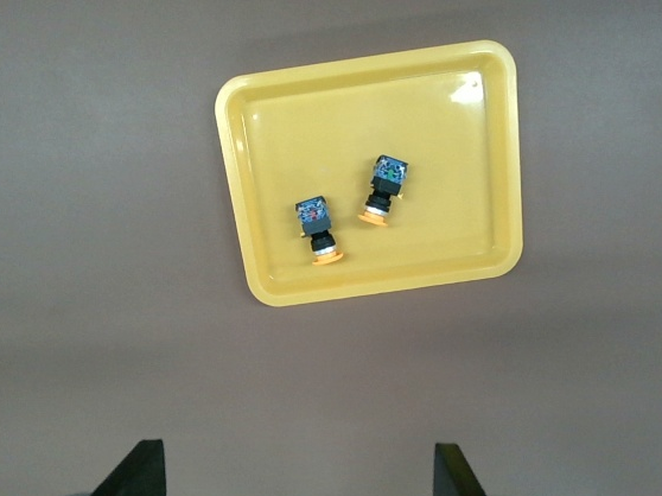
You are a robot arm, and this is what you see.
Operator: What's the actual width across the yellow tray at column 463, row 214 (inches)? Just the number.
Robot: 13.1
